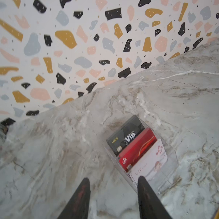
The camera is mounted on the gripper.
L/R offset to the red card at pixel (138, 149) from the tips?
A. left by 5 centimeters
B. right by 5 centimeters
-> B.
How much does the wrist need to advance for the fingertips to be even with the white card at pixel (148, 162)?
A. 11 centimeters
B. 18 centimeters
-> A.
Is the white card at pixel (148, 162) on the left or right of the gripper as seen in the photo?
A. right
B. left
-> A.
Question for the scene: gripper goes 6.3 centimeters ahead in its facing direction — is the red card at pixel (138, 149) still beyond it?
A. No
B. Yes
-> B.
